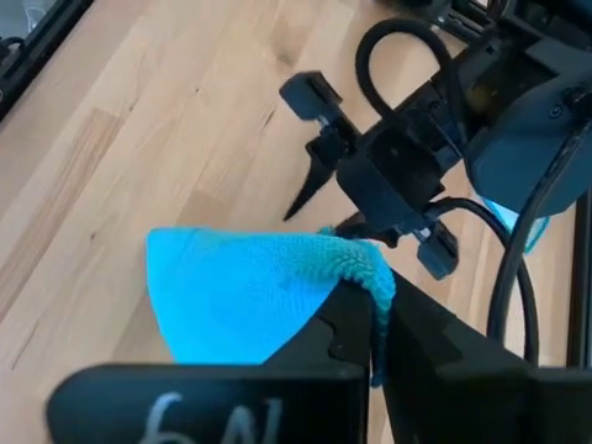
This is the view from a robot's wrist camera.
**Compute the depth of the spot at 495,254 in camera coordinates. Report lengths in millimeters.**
Approximately 521 mm

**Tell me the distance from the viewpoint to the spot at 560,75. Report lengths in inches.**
Approximately 7 in

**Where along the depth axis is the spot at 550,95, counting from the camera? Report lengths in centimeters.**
Approximately 17 cm

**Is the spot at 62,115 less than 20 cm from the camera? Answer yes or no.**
No

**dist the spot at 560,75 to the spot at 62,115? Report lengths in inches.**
Approximately 17 in

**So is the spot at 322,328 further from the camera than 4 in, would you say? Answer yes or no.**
No

